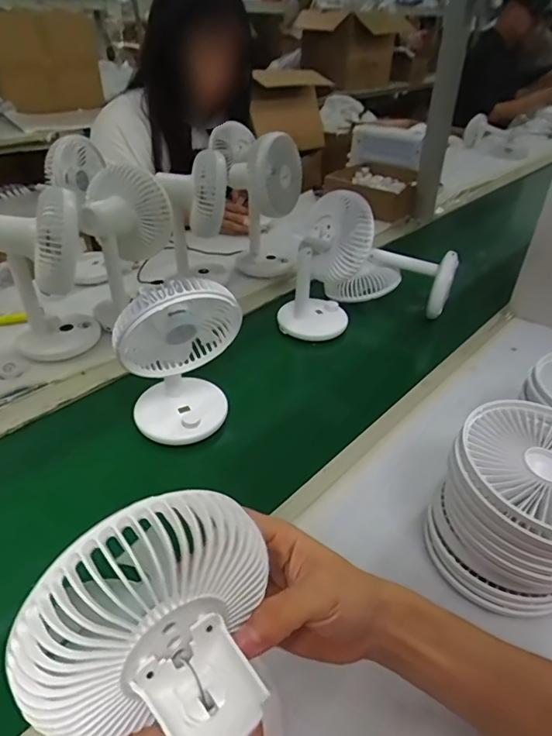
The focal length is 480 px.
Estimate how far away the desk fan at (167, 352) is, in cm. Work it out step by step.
Edges: (177, 278), (177, 446)
Physical span ≈ 18.5 cm
Span in the image = 446 - 278 = 168 px
Distance = focal length * physical span / span in the image = 480 * 18.5 / 168 = 52.9 cm
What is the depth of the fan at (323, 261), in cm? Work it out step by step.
Edges: (350, 191), (303, 341)
Physical span ≈ 23.6 cm
Span in the image = sqrt((350 - 303)^2 + (341 - 191)^2) = 157 px
Distance = focal length * physical span / span in the image = 480 * 23.6 / 157 = 72.2 cm
